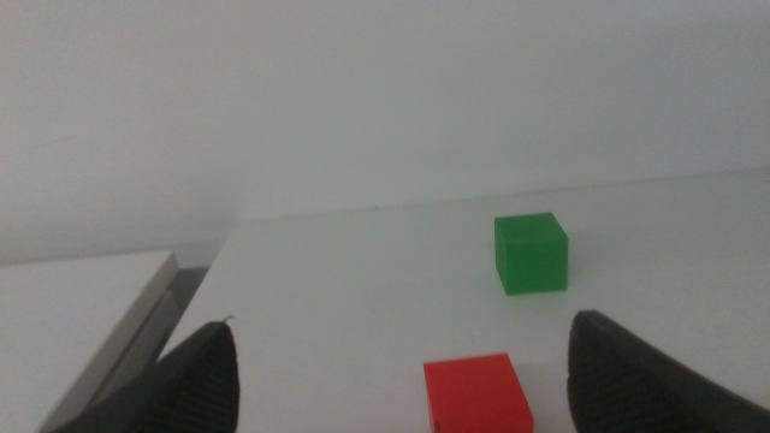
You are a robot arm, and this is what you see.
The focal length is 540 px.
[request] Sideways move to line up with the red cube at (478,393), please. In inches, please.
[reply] Right 1.9 inches.
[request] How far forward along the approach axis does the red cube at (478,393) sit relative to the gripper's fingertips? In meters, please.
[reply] About 0.147 meters.
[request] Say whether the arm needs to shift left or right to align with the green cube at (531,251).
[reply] Right.
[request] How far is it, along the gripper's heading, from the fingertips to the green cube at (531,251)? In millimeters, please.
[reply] About 310 millimeters.
